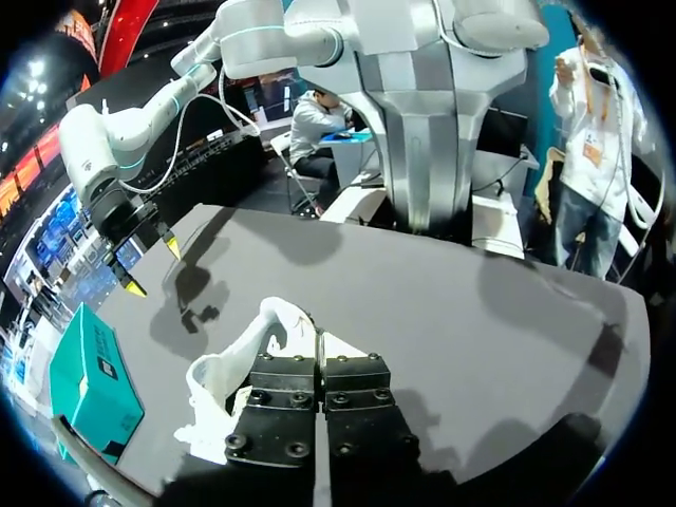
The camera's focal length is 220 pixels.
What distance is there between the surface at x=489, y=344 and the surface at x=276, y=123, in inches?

I'd say 185.8 in.

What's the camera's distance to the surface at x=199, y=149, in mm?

That's 2129 mm.

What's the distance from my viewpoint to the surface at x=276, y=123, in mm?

Estimated at 3854 mm.

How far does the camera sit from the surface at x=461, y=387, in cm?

About 21.4 cm.

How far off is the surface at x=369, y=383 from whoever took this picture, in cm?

The surface at x=369, y=383 sits about 7.5 cm away.

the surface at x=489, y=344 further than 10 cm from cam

Yes.

